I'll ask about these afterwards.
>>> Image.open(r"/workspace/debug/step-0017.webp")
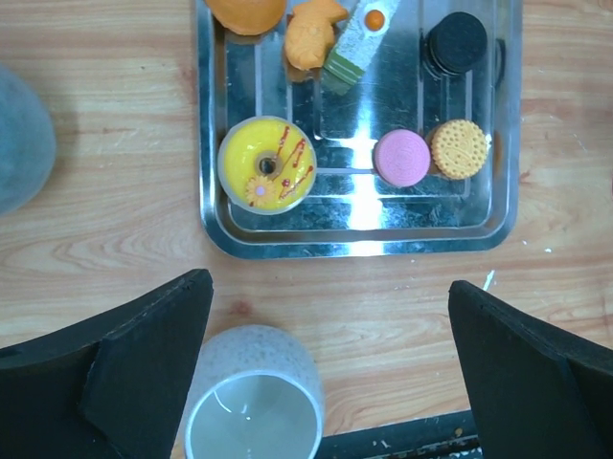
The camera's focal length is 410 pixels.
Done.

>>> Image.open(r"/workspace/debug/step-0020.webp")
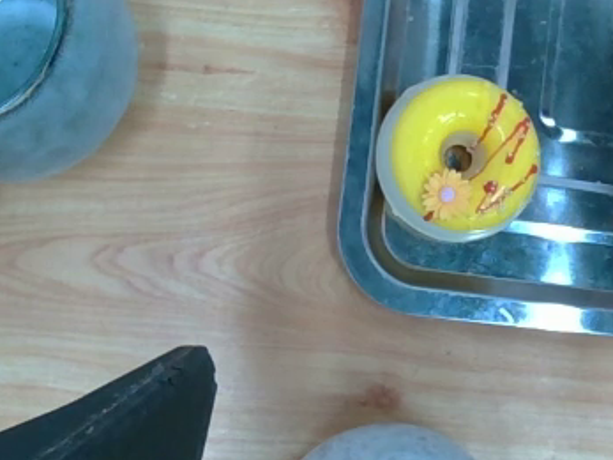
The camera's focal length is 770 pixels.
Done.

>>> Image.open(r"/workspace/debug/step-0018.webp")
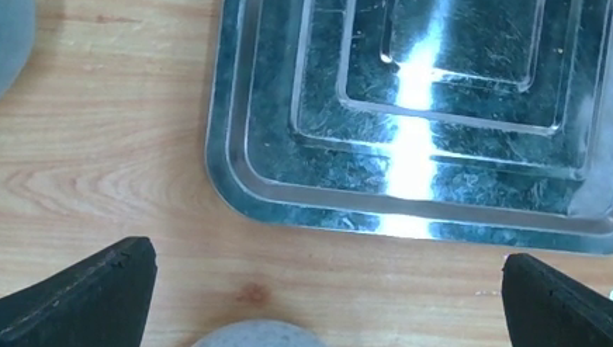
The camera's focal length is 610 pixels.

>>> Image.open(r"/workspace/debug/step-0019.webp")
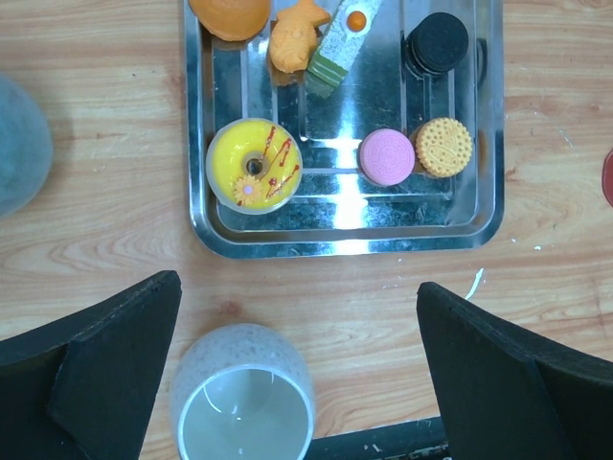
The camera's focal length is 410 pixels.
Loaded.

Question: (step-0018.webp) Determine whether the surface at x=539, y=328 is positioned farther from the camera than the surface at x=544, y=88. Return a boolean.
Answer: False

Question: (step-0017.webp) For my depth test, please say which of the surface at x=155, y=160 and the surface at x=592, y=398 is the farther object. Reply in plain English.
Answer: The surface at x=155, y=160 is the farther one.

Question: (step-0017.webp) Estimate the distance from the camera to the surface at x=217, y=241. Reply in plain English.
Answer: About 30.3 centimetres.

